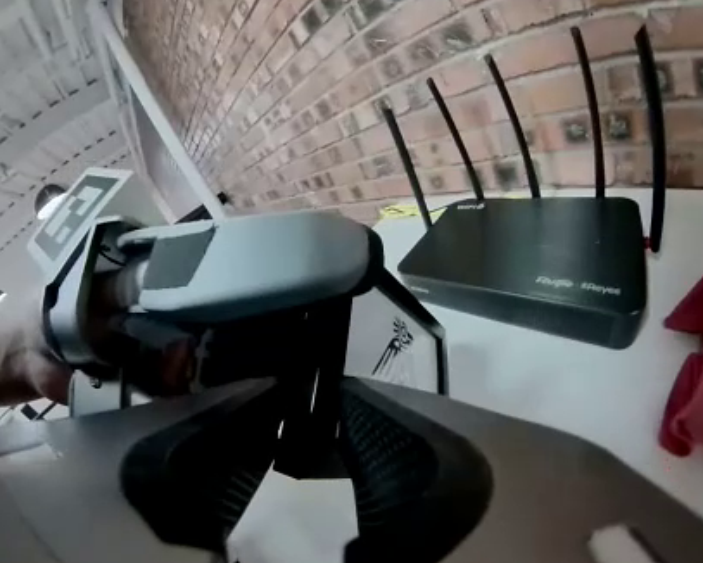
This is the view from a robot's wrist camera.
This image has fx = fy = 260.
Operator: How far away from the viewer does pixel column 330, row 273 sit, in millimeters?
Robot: 71 millimeters.
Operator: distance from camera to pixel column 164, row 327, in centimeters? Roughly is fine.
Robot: 9 centimeters.
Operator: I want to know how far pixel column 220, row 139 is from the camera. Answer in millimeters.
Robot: 1037 millimeters.
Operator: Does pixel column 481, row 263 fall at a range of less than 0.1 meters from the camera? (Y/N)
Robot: N.
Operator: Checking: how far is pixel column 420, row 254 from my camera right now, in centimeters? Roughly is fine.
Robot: 32 centimeters.
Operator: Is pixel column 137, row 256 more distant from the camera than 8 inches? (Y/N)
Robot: N.
